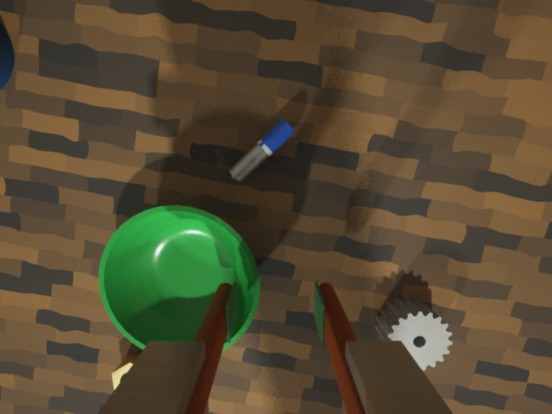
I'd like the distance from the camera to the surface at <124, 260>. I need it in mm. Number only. 141
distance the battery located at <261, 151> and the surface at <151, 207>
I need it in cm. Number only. 8.0
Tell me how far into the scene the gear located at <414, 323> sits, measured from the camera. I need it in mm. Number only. 140
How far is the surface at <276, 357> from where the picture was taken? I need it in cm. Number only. 16.6
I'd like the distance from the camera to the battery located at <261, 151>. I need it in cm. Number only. 13.8
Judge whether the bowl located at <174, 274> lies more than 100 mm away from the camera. yes
